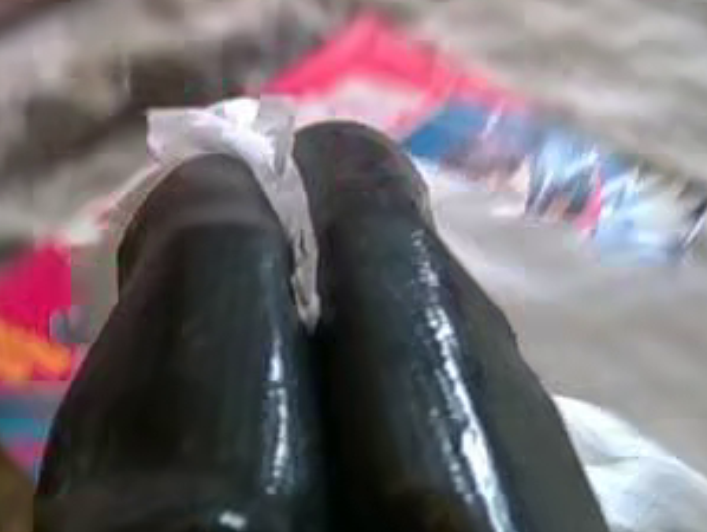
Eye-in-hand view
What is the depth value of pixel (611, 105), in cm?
approx. 37.4 cm

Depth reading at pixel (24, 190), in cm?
approx. 30.7 cm

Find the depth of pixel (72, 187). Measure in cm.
approx. 31.2 cm

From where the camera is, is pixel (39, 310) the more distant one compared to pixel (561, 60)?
no

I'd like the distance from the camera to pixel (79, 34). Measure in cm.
approx. 35.5 cm

